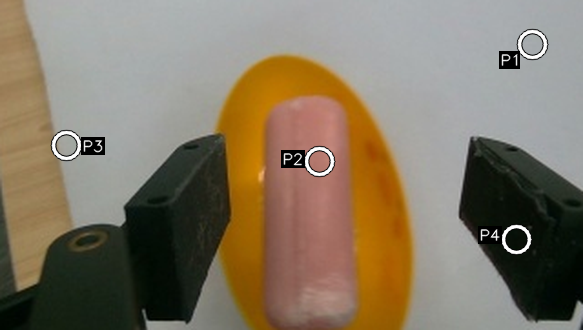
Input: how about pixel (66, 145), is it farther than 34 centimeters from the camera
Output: no
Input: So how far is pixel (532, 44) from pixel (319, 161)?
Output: about 19.0 centimeters
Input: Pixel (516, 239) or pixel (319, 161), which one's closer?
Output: pixel (516, 239)
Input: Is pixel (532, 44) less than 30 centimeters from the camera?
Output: yes
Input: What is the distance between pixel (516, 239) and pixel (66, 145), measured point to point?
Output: about 21.6 centimeters
